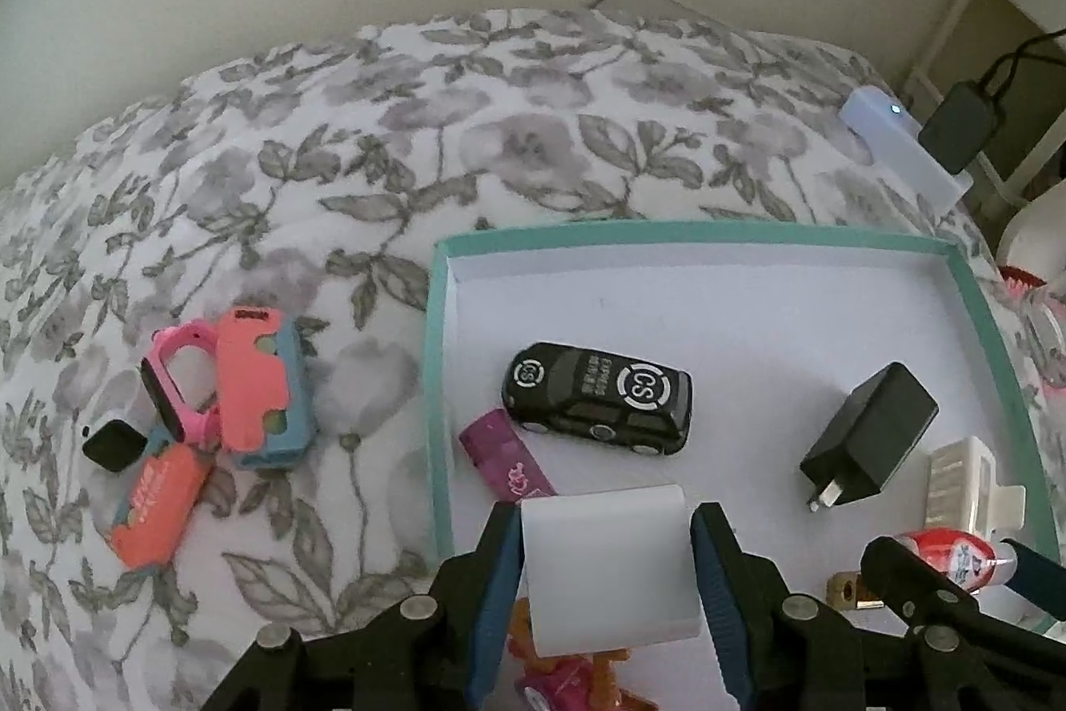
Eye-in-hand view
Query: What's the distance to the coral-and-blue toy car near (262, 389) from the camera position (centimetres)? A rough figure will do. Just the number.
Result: 16
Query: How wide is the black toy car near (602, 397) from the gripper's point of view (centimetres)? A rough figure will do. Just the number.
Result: 3
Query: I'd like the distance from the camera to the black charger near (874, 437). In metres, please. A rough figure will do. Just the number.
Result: 0.17
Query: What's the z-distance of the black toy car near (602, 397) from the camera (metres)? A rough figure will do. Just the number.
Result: 0.17
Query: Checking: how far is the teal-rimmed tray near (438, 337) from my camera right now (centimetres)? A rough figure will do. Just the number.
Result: 18
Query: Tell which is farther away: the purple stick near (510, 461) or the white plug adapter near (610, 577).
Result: purple stick
